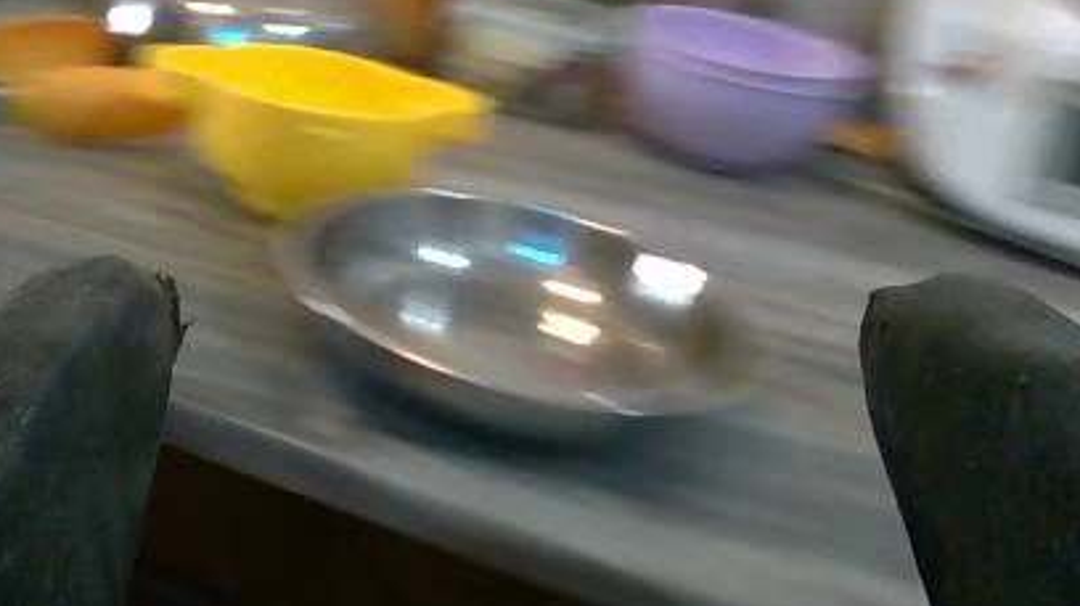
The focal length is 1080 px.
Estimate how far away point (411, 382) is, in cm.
31.2
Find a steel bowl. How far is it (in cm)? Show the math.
Location: (530, 321)
Edge pixels: (283, 272), (751, 366)
Span in pixels = √((751 − 283)² + (366 − 272)²) = 477 px
Real span ≈ 14.9 cm
Depth = focal length × real span ÷ span in pixels = 1080 × 14.9 ÷ 477 = 33.7 cm
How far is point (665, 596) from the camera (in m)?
0.283
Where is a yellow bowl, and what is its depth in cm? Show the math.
Location: (308, 128)
Edge pixels: (194, 130), (483, 130)
Span in pixels = 483 − 194 = 289 px
Real span ≈ 11.3 cm
Depth = focal length × real span ÷ span in pixels = 1080 × 11.3 ÷ 289 = 42.2 cm
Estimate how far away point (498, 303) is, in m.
0.367
